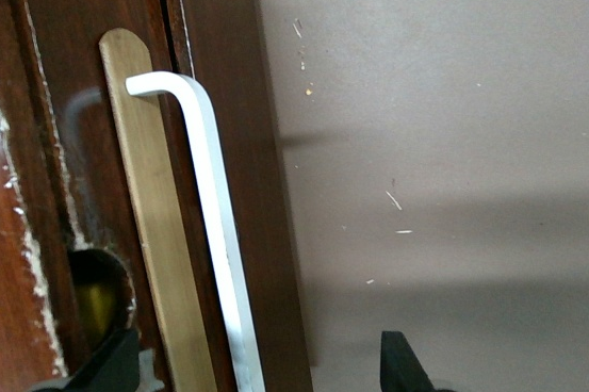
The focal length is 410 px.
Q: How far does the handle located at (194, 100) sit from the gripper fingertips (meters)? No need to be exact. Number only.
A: 0.10
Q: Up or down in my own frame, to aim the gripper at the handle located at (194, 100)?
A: up
